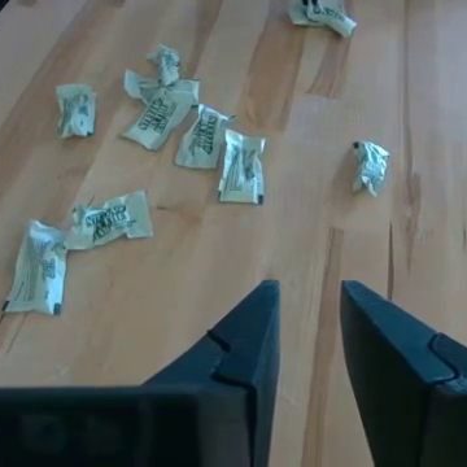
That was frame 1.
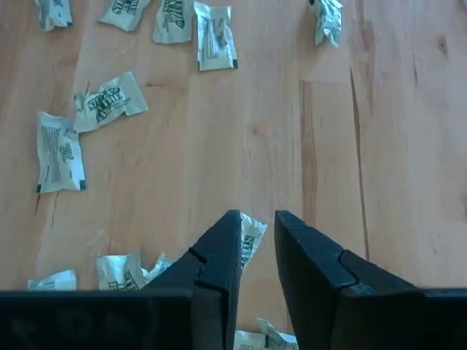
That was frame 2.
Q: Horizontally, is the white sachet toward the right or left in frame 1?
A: Left.
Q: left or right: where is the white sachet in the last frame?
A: Left.
